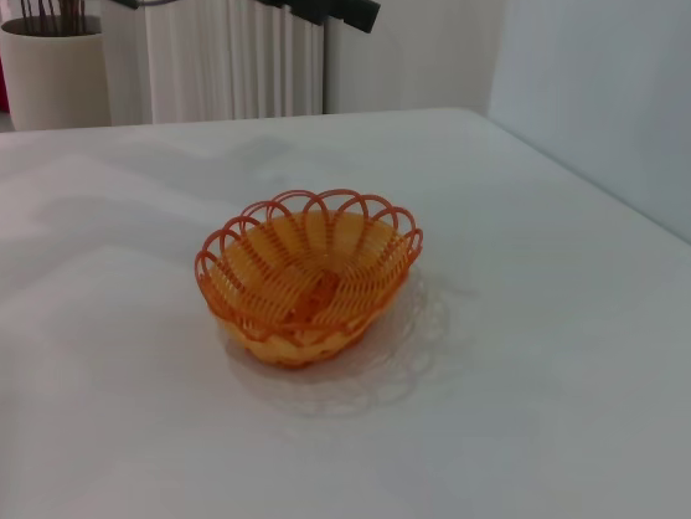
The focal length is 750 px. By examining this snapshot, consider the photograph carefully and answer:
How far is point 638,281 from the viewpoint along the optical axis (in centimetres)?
52.9

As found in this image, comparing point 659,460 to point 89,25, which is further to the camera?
point 89,25

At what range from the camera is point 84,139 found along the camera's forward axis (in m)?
0.74

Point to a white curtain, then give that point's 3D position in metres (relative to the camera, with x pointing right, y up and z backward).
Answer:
[233, 58], at (-0.219, 0.394, -1.490)

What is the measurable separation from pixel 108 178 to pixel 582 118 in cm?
43.0

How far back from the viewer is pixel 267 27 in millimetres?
1488

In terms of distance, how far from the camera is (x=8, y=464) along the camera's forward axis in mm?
350

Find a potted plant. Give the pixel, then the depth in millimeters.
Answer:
(47, 58), 1863 millimeters

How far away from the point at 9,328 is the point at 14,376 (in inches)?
2.00

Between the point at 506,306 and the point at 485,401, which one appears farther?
the point at 506,306

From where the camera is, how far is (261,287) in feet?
1.54

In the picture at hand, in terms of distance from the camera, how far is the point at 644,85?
620 millimetres

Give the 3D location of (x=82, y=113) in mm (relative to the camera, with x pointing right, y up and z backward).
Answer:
(-675, 374, -1955)

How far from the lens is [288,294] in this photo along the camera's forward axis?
1.538 feet

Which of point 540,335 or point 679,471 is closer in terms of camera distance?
point 679,471

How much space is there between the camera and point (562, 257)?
557 mm

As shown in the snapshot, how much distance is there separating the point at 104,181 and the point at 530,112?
426mm

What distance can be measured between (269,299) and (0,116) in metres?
2.62

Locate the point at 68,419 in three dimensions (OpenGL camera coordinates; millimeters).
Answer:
(-138, -80, -379)
